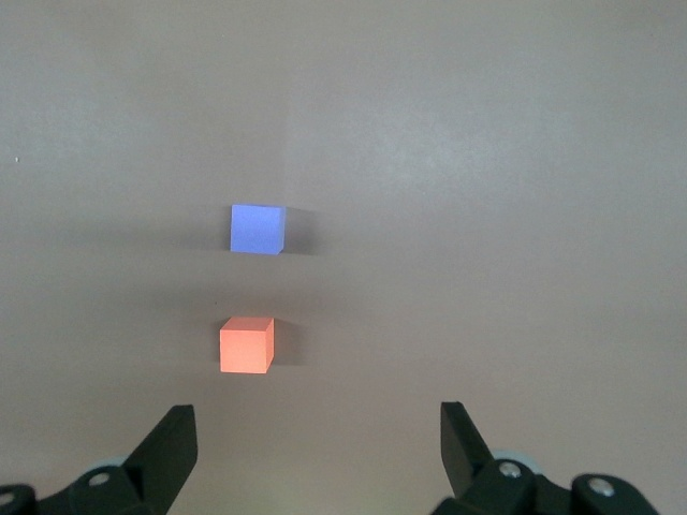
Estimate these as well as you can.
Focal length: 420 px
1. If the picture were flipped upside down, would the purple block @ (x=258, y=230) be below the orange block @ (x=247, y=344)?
yes
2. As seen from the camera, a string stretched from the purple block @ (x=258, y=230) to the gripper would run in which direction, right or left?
right
